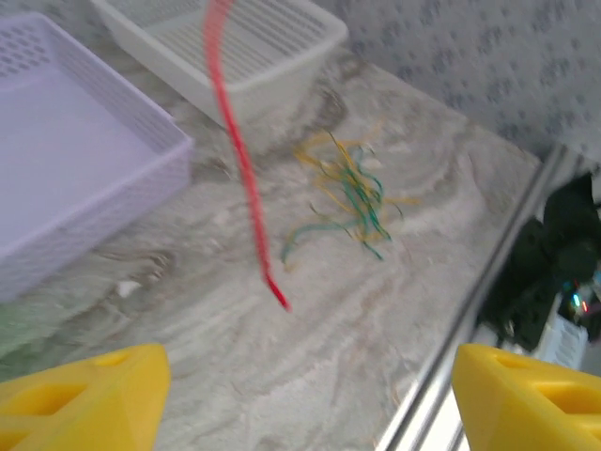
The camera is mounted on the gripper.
As far as I can tell, the surface at (x=330, y=142) is 55.9 cm from the camera.
The surface at (x=293, y=128) is at a depth of 56.5 cm.
The surface at (x=67, y=66) sits 53.0 cm from the camera.
The range from the camera to the surface at (x=373, y=64) is 77.4 cm.
The distance of the surface at (x=373, y=64) from the surface at (x=67, y=66) is about 55.8 cm.
The surface at (x=435, y=128) appears at a camera distance of 61.8 cm.
The surface at (x=70, y=399) is at a depth of 7.1 cm.
